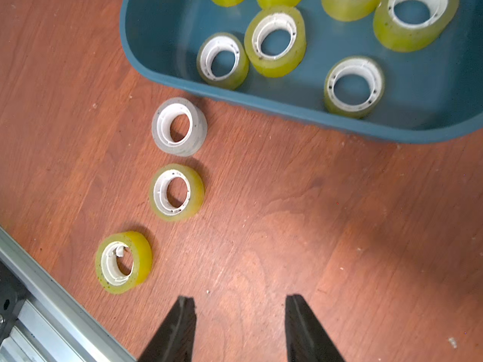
Q: Estimate the distance from the camera to the bare counter at 402,238. Measure in mm.
A: I'd say 182 mm.
Q: In the real world, how wide is the pale roll at 198,128 in mm?
A: roughly 50 mm
Q: Measure the pale roll at 198,128 to the bare counter at 402,238, straight line. Measure in mm.
A: About 175 mm.
